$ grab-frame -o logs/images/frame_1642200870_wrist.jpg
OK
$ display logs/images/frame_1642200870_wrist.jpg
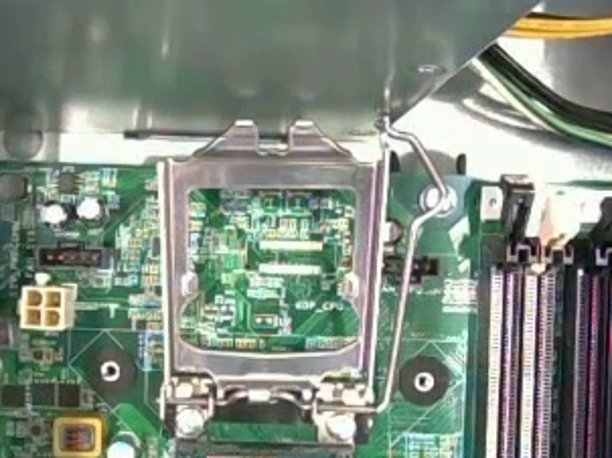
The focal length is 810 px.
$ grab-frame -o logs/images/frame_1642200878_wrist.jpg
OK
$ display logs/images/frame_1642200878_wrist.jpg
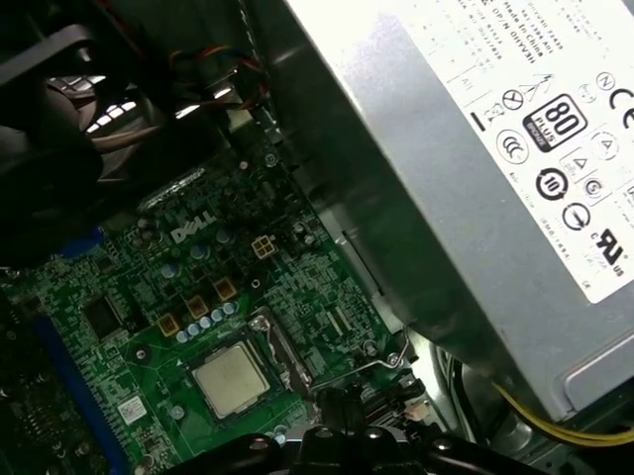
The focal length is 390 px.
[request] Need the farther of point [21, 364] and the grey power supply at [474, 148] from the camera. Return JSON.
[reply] {"result": "point [21, 364]"}
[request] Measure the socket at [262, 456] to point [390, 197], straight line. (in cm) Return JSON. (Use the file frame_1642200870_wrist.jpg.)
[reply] {"result_cm": 6.9}
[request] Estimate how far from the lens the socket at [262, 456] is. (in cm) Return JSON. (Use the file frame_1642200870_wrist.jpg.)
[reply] {"result_cm": 18.7}
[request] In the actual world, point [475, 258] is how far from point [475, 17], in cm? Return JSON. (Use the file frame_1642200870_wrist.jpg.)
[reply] {"result_cm": 10.3}
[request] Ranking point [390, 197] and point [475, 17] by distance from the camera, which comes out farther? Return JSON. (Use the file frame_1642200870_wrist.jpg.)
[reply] {"result": "point [390, 197]"}
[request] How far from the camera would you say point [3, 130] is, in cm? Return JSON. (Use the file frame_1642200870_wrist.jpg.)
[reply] {"result_cm": 19.3}
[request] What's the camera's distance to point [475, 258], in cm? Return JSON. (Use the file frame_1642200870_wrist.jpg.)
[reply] {"result_cm": 19.8}
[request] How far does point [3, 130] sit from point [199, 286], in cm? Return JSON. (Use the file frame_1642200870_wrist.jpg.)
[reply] {"result_cm": 6.3}
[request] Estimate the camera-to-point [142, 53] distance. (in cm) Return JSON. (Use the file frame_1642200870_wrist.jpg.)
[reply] {"result_cm": 12.2}
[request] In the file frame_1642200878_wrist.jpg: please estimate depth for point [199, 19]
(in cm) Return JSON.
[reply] {"result_cm": 14.4}
